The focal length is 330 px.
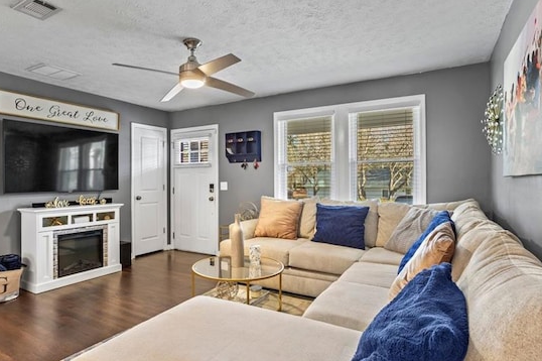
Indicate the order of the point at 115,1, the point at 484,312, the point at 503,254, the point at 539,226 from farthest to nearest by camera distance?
the point at 115,1 > the point at 539,226 > the point at 503,254 > the point at 484,312

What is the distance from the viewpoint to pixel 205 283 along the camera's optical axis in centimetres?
367

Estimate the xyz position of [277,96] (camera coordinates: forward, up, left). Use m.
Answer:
(4.72, 1.21, -0.09)

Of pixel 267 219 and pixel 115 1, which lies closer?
pixel 115 1

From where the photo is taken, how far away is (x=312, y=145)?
4.50 m

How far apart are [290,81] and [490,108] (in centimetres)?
212

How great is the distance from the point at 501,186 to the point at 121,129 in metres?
4.80

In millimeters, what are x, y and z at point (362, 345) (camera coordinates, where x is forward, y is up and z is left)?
(1080, -550, -303)

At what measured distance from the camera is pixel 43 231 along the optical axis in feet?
11.6

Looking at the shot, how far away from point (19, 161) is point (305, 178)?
3495mm

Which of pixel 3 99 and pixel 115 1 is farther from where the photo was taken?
pixel 3 99

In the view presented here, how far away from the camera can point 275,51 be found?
3.16 meters

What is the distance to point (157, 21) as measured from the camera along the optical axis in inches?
98.3

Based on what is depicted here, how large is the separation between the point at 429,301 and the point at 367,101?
11.2 feet

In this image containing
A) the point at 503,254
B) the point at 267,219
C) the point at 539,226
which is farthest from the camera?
the point at 267,219

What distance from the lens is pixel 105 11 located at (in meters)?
2.35

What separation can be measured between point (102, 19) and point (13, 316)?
105 inches

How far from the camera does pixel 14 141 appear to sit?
3.61m

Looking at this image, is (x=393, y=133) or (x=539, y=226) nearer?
(x=539, y=226)

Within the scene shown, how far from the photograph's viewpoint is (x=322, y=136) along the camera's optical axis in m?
4.44

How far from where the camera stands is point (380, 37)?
289 centimetres

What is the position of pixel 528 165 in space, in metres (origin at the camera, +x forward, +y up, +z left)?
(1.79, 0.08, -1.37)

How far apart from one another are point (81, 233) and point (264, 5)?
3.37 m
